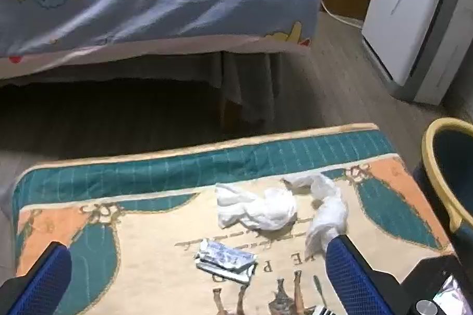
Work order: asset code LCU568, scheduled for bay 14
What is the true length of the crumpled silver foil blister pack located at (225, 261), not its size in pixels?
approximately 61mm
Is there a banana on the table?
No, there isn't.
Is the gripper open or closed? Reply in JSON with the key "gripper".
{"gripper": "open"}
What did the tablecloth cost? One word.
Unknown
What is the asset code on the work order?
The asset code is LCU568.
